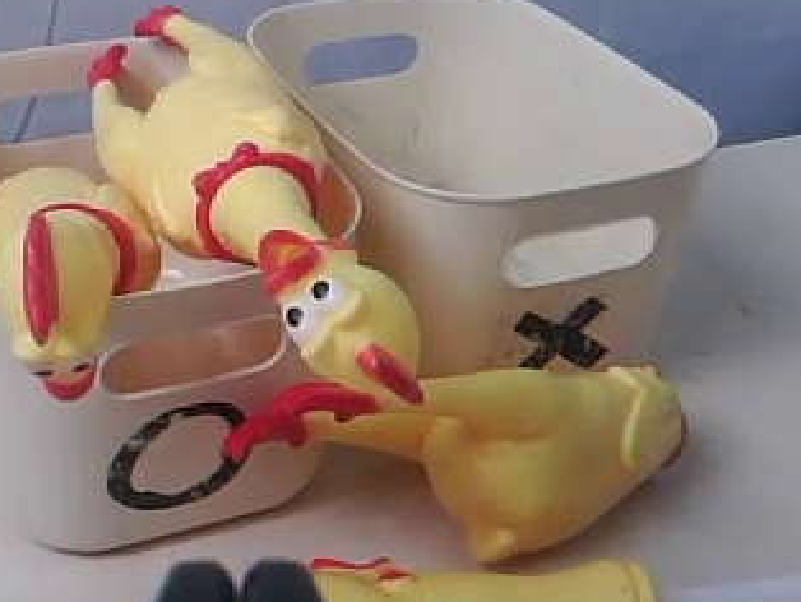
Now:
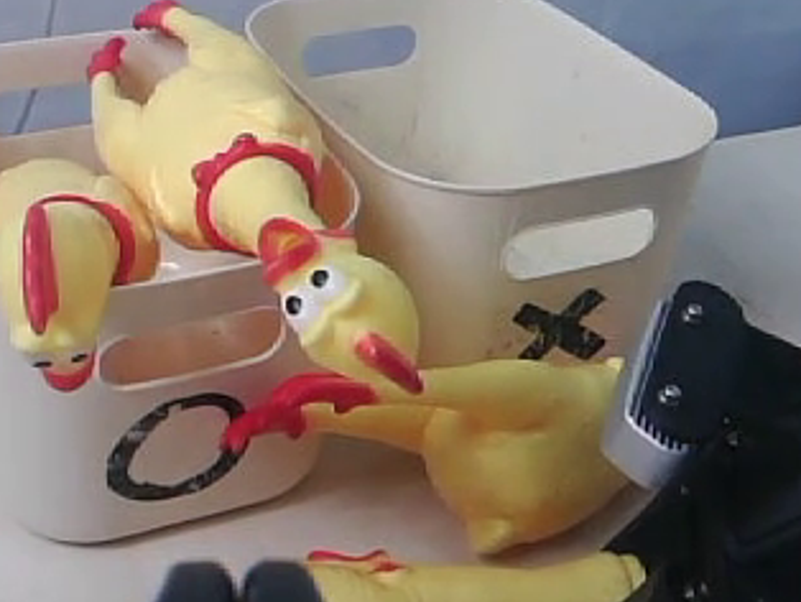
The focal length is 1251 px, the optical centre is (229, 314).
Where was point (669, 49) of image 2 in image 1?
[670, 57]
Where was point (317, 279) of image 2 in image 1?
[318, 290]
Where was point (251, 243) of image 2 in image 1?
[252, 252]
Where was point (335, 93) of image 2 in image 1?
[336, 101]
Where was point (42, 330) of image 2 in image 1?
[43, 340]
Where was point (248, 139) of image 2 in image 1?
[250, 148]
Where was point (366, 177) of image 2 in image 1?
[367, 186]
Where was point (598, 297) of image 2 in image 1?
[599, 306]
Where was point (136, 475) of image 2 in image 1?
[138, 484]
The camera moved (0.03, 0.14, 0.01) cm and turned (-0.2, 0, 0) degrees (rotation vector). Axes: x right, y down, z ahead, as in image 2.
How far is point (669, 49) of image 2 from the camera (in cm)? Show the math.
Match in image 1: (670, 57)
Lens distortion: small
With the camera's turn undone = (670, 57) rotated by (0.2, 0, 0) degrees = (670, 52)
Shift in y = 52 - 49 = 3 px, too small to triangulate
Estimated depth: about 99.3 cm
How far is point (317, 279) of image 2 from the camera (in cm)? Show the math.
Match in image 1: (318, 290)
Lens distortion: small
With the camera's turn undone = (318, 290) rotated by (0.2, 0, 0) degrees = (318, 286)
Shift in y = 286 - 279 = 7 px, too small to triangulate
Estimated depth: about 37.3 cm
